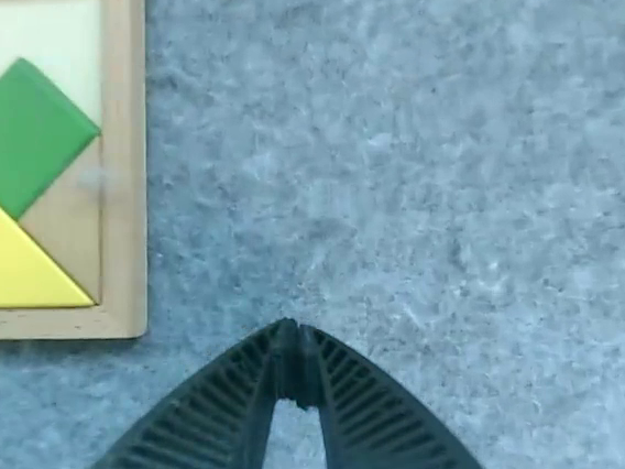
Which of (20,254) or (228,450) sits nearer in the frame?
(228,450)

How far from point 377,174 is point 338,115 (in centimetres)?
2.1

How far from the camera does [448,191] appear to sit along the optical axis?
0.141 meters

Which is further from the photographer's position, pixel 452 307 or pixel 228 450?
pixel 452 307

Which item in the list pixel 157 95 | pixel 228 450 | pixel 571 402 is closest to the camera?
pixel 228 450

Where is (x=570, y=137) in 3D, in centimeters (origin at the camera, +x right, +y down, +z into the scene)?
(7.2, -2.7, 13.8)

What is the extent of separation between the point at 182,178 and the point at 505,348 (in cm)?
10.5

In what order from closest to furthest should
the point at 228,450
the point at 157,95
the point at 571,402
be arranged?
the point at 228,450, the point at 571,402, the point at 157,95

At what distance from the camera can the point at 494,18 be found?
5.62 inches

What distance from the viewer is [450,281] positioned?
0.139 m

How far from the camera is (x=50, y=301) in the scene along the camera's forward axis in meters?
0.143

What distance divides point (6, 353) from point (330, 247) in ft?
0.337

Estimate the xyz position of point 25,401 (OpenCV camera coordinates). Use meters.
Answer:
(-0.085, 0.050, 0.151)

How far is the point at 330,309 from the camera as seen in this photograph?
14.2cm

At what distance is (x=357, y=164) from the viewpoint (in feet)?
0.473

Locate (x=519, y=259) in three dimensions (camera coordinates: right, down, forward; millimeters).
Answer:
(58, 7, 137)

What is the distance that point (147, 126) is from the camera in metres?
0.153

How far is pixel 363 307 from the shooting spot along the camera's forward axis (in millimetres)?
141

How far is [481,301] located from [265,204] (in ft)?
0.222

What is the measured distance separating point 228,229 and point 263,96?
0.135 ft

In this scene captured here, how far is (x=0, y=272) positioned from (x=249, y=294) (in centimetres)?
7.1

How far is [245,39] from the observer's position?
5.96 inches

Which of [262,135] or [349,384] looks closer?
[349,384]
